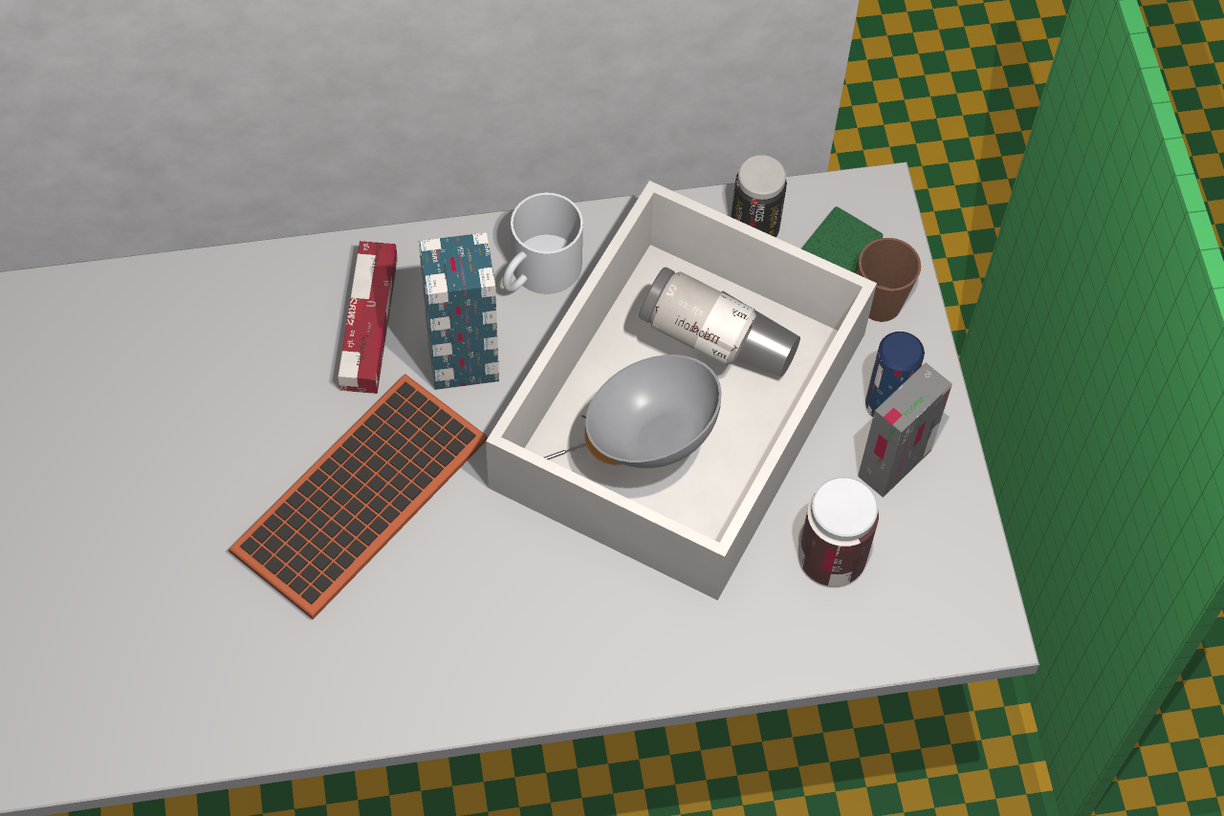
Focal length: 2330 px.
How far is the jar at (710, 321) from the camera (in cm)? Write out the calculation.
Actual size ≈ 12.5 cm
Endpoints: (648, 290), (745, 339)
Size in pixels = √((745 − 648)² + (339 − 290)²) = 109 px
Distance from the camera = focal length × actual size ÷ size in pixels = 2330 × 12.5 ÷ 109 = 267.2 cm
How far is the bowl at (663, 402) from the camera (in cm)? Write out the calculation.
Actual size ≈ 15.2 cm
Endpoints: (609, 457), (703, 363)
Size in pixels = √((703 − 609)² + (457 − 363)²) = 133 px
Distance from the camera = focal length × actual size ÷ size in pixels = 2330 × 15.2 ÷ 133 = 266.3 cm
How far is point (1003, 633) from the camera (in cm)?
265.7
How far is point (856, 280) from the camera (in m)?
2.73
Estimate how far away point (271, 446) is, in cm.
274.8
